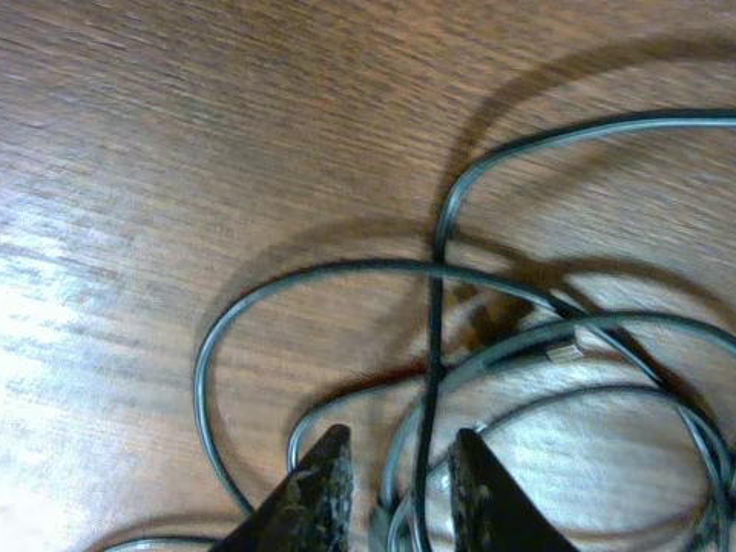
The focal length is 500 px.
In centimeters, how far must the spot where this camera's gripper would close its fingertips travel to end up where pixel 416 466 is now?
5.4

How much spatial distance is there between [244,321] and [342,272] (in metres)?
0.030

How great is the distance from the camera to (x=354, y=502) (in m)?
0.159

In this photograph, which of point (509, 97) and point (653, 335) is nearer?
point (509, 97)

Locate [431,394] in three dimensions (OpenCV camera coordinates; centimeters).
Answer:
(1.8, 3.2, 13.5)

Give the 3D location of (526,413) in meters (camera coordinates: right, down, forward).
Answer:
(0.045, 0.039, 0.137)

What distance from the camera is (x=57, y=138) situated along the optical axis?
0.115m

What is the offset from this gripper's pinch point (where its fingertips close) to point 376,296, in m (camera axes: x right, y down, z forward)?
(-0.005, -0.029, 0.030)

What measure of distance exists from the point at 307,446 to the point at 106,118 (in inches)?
3.94

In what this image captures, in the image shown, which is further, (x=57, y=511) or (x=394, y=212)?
(x=57, y=511)

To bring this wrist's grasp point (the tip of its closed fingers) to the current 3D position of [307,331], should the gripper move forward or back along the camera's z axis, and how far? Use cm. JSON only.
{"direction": "forward", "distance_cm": 3.7}

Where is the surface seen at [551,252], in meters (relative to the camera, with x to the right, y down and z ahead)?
(0.044, -0.006, 0.116)

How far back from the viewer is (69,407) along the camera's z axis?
150 millimetres

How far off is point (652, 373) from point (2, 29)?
0.551ft

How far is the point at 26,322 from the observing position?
0.138 m

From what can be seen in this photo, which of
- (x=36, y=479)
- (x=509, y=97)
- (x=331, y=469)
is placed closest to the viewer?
(x=331, y=469)

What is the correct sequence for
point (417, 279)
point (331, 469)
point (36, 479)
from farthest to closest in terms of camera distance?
point (36, 479) > point (417, 279) > point (331, 469)

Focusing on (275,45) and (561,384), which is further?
(561,384)

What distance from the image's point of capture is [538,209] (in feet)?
0.366

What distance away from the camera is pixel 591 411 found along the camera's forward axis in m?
0.136

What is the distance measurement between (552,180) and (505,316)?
3.6 centimetres

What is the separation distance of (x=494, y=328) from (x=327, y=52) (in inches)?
2.98

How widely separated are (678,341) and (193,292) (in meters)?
0.126

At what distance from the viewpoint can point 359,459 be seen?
150mm

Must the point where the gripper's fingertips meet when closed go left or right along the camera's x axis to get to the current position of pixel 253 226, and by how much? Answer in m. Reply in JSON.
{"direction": "left", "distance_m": 0.034}

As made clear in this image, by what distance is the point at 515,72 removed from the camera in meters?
0.099

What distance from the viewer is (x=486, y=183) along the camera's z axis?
0.361 ft
